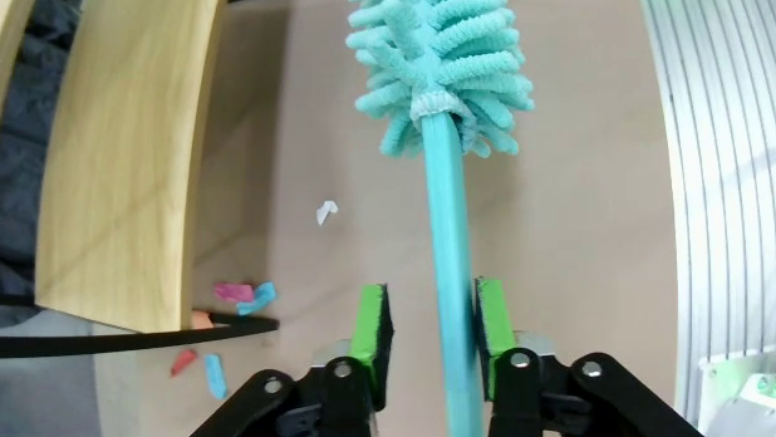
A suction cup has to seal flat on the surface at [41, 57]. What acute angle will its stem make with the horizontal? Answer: Around 6°
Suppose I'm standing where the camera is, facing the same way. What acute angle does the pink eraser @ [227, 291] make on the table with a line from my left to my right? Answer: Around 3°
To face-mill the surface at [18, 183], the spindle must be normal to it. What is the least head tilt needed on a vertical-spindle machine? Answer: Around 83°
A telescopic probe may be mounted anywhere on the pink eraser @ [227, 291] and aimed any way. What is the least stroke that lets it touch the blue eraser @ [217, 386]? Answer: Around 6 centimetres
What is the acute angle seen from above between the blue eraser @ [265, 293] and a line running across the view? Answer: Around 36°
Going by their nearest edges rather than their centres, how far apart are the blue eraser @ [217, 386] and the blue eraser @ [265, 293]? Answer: Around 6 centimetres
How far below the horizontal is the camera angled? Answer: Around 75°
